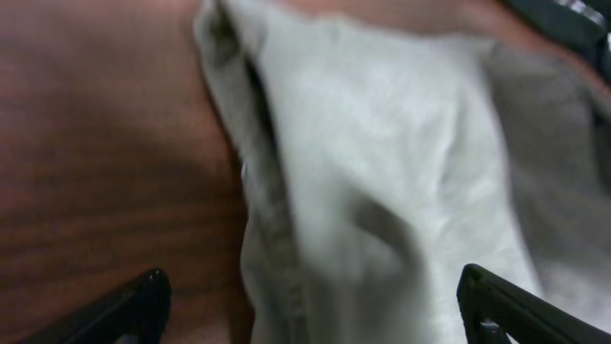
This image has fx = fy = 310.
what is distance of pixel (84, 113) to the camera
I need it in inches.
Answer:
Roughly 4.8 in from the viewpoint.
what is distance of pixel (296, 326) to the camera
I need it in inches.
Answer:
Roughly 4.7 in from the viewpoint.
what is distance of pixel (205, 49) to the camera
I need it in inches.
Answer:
Roughly 6.1 in from the viewpoint.
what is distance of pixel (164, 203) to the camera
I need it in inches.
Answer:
Roughly 5.0 in from the viewpoint.
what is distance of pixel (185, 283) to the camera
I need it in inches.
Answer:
Roughly 4.8 in from the viewpoint.
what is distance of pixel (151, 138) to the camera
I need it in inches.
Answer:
Roughly 5.2 in from the viewpoint.
